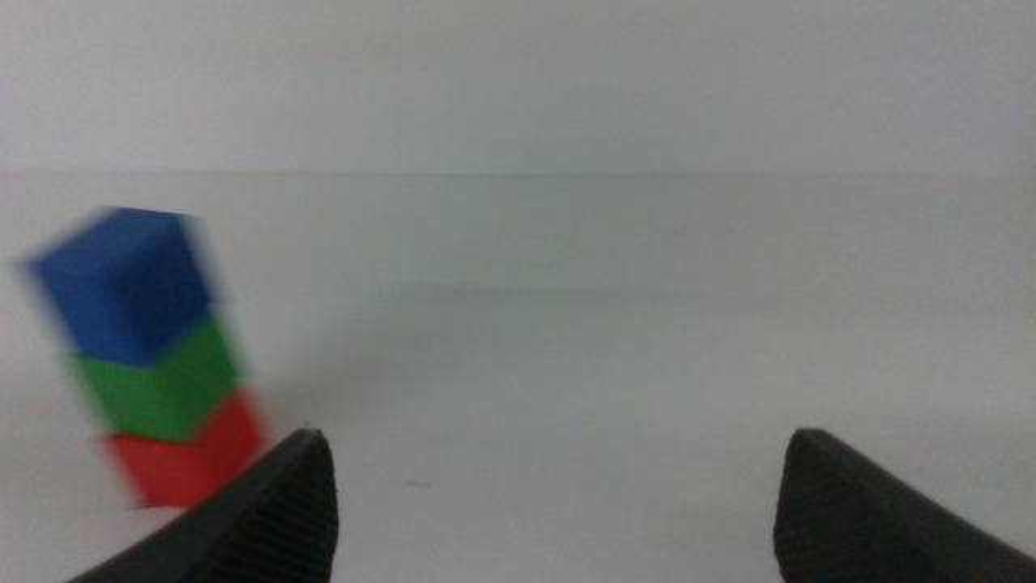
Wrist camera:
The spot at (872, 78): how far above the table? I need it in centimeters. About 7.4 cm.
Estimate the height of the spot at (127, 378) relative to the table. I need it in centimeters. About 7.8 cm.
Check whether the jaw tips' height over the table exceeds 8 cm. Yes.
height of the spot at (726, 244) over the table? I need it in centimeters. About 0.0 cm.
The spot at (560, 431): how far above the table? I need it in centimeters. About 0.0 cm.
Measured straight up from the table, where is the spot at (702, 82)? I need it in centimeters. About 7.1 cm.
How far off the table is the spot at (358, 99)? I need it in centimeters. About 5.8 cm.
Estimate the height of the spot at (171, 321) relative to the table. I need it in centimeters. About 9.4 cm.
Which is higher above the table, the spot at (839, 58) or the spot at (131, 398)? The spot at (839, 58).
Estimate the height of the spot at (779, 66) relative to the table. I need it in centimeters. About 8.3 cm.
